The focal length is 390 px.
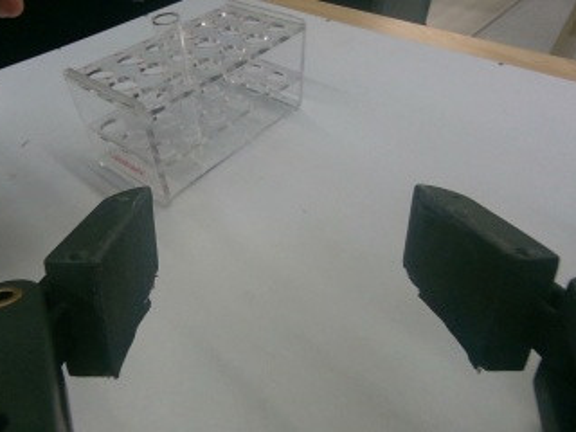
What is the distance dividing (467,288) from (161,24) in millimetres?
198

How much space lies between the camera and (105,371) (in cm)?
7.0

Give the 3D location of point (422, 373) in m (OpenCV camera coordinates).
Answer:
(0.060, 0.072, 0.184)

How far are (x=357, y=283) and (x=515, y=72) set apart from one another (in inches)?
11.75

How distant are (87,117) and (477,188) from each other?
26.8 centimetres

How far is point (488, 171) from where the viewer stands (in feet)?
0.934

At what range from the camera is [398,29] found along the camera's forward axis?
1.650 ft

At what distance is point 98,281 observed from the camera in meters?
0.067

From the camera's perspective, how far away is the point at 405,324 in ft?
0.658

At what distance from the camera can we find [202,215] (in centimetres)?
24.9

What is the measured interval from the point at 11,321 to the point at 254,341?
0.143 metres

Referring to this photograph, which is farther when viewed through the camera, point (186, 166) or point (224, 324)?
point (186, 166)

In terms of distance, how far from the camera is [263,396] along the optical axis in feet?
0.567

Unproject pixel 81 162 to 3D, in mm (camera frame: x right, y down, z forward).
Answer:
(-156, -40, 283)

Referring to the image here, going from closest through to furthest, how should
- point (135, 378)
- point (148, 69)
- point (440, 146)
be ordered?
point (135, 378)
point (148, 69)
point (440, 146)

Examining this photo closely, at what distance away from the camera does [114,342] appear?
72 mm

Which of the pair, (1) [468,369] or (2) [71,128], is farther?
(2) [71,128]
